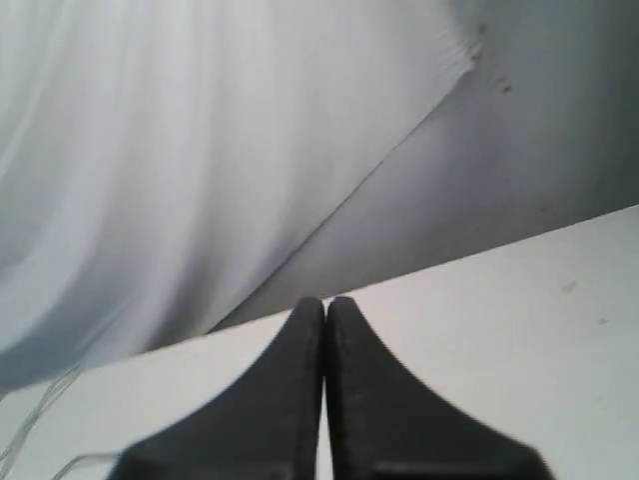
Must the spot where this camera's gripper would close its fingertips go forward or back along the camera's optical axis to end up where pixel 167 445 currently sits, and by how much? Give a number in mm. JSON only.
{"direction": "back", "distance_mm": 62}

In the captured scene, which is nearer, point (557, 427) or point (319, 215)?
point (557, 427)

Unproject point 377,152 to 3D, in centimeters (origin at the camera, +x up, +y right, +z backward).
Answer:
(8.7, 8.8, -72.3)

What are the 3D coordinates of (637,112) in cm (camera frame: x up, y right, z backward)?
(13.0, 42.0, -65.2)

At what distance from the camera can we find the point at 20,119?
2.593ft

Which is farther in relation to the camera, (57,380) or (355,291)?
(57,380)

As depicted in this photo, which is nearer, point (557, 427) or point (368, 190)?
point (557, 427)

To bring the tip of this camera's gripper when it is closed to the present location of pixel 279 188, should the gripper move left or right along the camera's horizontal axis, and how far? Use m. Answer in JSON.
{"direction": "left", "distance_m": 0.062}

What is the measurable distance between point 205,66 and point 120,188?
252 mm

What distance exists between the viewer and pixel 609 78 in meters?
0.64

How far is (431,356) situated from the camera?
0.56 m

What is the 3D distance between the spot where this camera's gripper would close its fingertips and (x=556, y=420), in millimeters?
392

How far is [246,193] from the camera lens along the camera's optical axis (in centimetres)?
77.5

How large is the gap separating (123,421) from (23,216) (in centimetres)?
39.8

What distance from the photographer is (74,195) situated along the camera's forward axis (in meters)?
0.83

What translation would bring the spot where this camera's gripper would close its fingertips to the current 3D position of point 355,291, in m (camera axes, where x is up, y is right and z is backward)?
(-0.088, 0.056, -0.633)

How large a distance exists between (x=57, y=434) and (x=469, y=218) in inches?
28.91

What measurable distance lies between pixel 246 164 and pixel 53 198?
35.9 centimetres

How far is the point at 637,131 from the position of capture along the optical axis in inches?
26.07

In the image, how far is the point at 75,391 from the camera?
901 mm

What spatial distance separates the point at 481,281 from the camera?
0.63m

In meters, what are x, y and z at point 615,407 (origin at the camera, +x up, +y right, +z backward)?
(-0.161, 0.245, -0.410)

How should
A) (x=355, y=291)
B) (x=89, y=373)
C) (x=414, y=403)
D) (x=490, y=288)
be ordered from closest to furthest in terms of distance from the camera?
(x=414, y=403) < (x=490, y=288) < (x=355, y=291) < (x=89, y=373)

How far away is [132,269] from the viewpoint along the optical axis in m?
0.87

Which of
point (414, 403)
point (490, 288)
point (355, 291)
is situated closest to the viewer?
point (414, 403)

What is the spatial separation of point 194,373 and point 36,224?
15.47 inches

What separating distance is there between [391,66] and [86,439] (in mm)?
701
